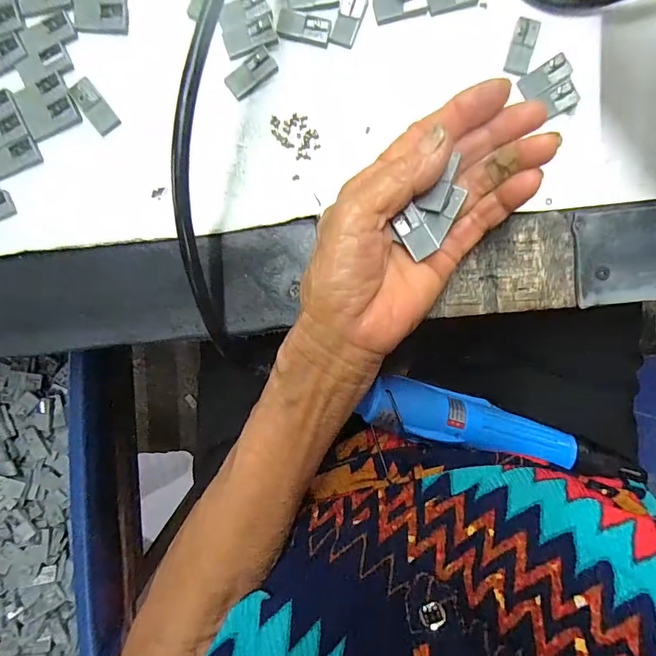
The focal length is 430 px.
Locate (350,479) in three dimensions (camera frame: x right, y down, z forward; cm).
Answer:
(1.5, 10.0, 28.6)

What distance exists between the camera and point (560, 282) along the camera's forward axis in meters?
0.24

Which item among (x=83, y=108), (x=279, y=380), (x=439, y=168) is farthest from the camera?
(x=83, y=108)

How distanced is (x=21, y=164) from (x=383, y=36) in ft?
0.67

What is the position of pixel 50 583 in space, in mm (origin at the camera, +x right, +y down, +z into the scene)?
(-258, 238, 401)

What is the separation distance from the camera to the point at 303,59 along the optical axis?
23.0 cm

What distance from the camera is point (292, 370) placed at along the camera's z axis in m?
0.20

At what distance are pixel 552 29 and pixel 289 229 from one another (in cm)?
17.8

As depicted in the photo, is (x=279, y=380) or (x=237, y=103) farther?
(x=237, y=103)

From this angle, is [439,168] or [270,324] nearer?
[439,168]

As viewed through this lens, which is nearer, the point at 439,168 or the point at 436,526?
the point at 439,168

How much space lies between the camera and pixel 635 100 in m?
0.24

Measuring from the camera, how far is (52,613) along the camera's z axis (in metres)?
0.41

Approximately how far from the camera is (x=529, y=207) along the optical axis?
238 millimetres

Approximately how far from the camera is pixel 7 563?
0.40 metres

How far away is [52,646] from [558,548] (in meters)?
0.48

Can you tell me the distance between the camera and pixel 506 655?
177 mm

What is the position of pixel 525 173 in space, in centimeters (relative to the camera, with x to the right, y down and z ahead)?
(8.5, -6.7, 18.6)

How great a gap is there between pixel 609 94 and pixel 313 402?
23.3 cm

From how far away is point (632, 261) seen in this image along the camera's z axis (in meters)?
0.24

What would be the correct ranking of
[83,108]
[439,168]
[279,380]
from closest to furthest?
[439,168] → [279,380] → [83,108]

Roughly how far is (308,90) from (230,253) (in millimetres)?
99

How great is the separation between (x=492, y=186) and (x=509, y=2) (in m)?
0.12
